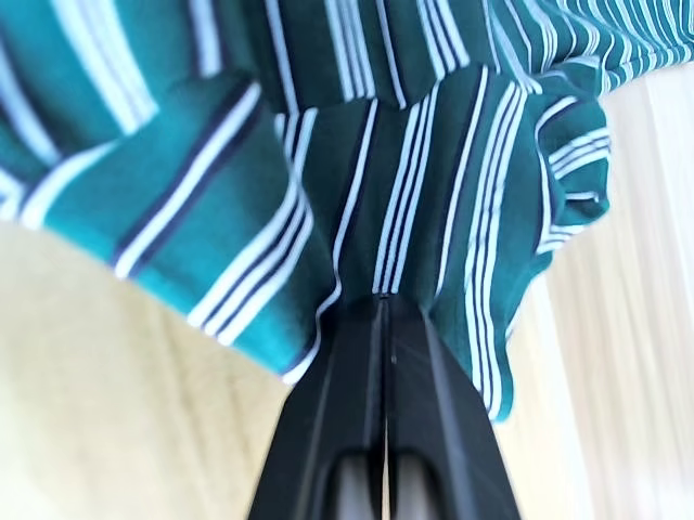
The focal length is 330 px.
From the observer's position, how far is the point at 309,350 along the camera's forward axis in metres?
0.078

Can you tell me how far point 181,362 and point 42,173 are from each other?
0.055 metres

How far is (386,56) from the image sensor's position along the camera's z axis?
0.099 m

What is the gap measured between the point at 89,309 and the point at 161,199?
0.039 m

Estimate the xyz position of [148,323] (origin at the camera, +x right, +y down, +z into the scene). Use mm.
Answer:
(-56, 12, 90)

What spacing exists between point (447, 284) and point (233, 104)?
78 millimetres

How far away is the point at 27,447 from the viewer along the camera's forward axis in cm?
8.3

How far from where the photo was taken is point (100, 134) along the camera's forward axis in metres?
0.069

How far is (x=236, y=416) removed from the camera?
0.100 metres

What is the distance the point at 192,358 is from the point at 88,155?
2.18 inches

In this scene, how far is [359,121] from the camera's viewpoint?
0.322 feet

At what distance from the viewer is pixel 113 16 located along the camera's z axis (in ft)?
0.216

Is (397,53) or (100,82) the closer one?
(100,82)

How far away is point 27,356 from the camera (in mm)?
83

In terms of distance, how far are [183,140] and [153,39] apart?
0.83 inches

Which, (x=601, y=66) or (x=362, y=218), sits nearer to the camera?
(x=362, y=218)

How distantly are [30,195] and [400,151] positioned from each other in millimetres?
92

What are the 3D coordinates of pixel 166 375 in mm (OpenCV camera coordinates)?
(-52, 27, 93)

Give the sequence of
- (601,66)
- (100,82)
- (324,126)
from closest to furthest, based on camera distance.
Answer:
(100,82) < (324,126) < (601,66)

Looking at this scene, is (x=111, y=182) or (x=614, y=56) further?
(x=614, y=56)

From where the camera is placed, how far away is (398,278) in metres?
0.102

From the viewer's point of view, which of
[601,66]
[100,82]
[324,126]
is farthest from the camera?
[601,66]

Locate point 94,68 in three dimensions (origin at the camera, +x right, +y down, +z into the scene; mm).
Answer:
(-53, -43, 66)
